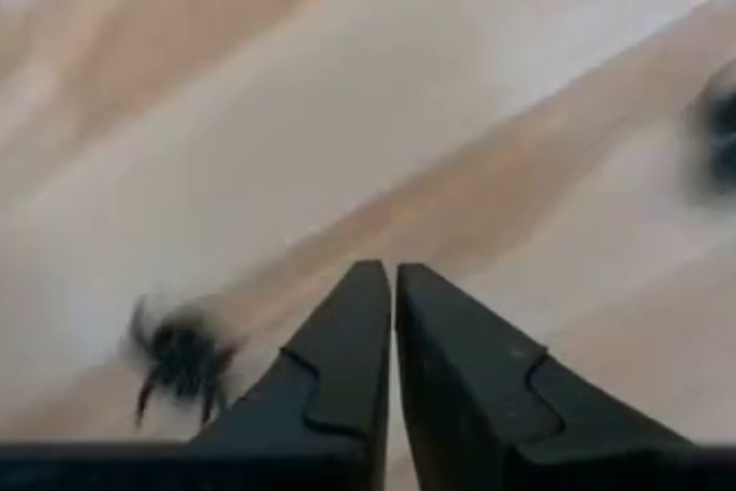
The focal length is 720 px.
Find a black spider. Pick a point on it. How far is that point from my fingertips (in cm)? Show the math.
Where the fingertips would meet: at (393, 293), depth ≈ 11.0 cm
Black spider: at (184, 352), depth ≈ 17.2 cm
Forward = object depth − fingertip depth = 17.2 − 11.0 = 6.2 cm
Right of the fingertips ≈ -4.4 cm
Down from the fingertips ≈ 2.5 cm
Total distance = √(forward² + right² + down²) = √(6.2² + (-4.4)² + 2.5²) = 8.0 cm
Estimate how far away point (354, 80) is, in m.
0.158
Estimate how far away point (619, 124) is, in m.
0.152
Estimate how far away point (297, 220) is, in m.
0.164
